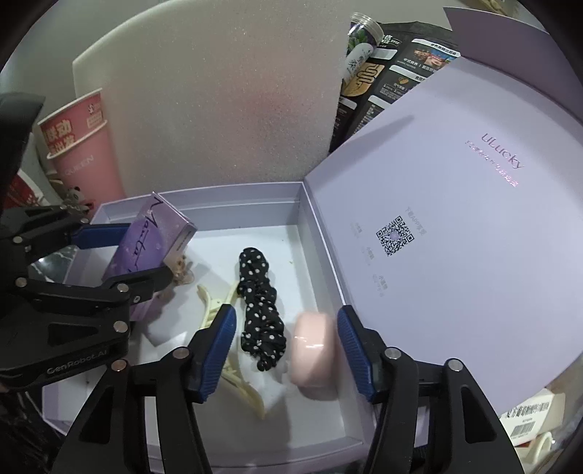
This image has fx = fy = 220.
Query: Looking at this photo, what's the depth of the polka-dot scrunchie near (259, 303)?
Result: 6.3 in
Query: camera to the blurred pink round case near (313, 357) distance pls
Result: 3.8 in
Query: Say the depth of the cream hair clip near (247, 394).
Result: 5.2 in
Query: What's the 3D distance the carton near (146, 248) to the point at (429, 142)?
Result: 8.3 in
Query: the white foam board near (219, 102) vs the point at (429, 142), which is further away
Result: the white foam board near (219, 102)
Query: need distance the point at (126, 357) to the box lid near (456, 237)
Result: 9.7 in
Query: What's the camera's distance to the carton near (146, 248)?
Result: 5.5 in
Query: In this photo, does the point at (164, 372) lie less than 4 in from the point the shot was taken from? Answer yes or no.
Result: yes
